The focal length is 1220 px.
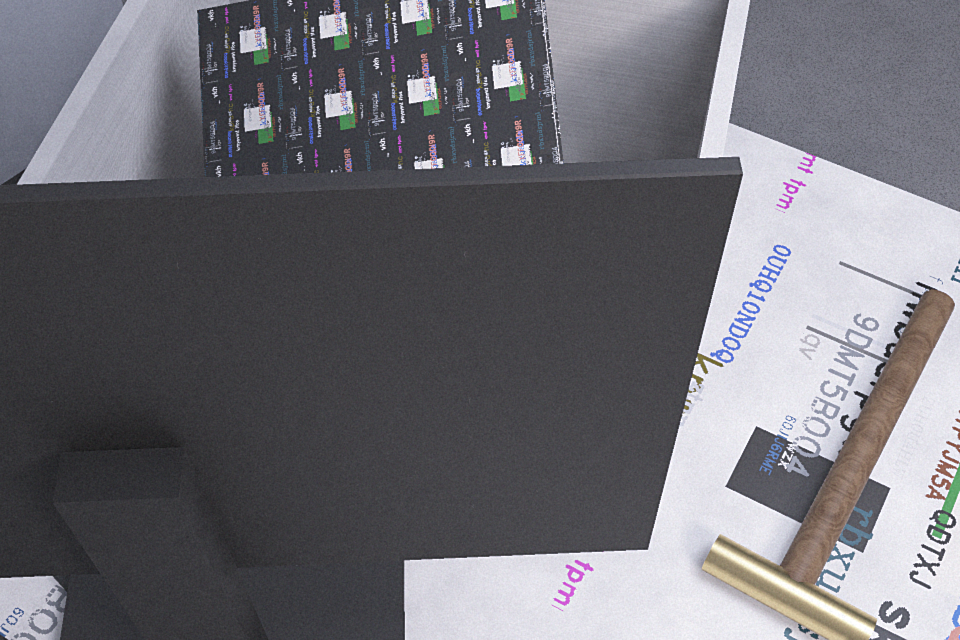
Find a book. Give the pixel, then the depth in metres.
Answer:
[375, 86], 0.764 metres

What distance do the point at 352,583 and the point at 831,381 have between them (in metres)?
0.38

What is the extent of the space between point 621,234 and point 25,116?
1.08m

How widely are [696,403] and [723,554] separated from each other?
0.431 ft

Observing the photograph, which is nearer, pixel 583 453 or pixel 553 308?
pixel 553 308

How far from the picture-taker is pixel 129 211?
41.5 cm

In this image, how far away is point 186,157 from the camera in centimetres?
91.8

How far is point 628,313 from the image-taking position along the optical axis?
0.48 m

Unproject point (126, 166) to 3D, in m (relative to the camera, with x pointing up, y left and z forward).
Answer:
(0.104, 0.238, 0.823)

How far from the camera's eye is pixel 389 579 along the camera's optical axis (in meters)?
0.80

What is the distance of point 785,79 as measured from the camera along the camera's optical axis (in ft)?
6.39

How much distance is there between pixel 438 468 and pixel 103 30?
1008 millimetres

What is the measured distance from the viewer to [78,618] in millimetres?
785

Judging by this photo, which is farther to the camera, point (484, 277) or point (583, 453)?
point (583, 453)

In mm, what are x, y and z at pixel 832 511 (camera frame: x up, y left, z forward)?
(-127, -234, 808)

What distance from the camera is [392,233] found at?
431 mm

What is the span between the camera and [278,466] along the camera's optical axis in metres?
0.57

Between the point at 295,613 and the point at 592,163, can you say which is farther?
the point at 295,613
